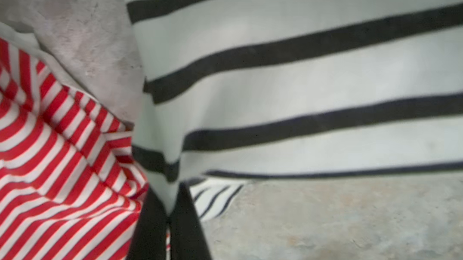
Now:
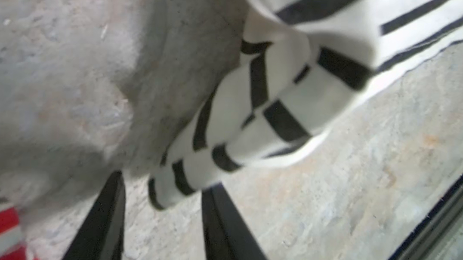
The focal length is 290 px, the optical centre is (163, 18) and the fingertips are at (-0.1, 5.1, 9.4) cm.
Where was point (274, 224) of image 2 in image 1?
[340, 220]
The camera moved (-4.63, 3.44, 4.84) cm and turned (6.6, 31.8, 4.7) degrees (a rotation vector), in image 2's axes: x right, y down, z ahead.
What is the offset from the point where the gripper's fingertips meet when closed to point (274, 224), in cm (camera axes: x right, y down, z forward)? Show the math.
Same point in image 1: (340, 220)
Lens distortion: small
Corrected for the turn = (340, 220) rotated by (-6.6, -31.8, -4.7) degrees = (182, 226)
Parallax in x = 182 - 274 = -92 px
Pixels from centre = 182 - 163 = 19 px
Depth = (focal length * move right - pixels from centre * move ahead) / parallax = (290 * (-4.63) - 19 * 4.84) / (-92) = (-1342.7 - 91.96) / (-92) = -1434.66 / (-92) = 15.6 cm
Right of the camera ~ 6.0 cm
Down from the camera ~ 10.4 cm
Offset = (right, down, depth) - fingertips = (6.0, 10.4, 15.6) - (-0.1, 5.1, 9.4) = (6.1, 5.3, 6.2) cm
Would closing now pinch that exact spot? no
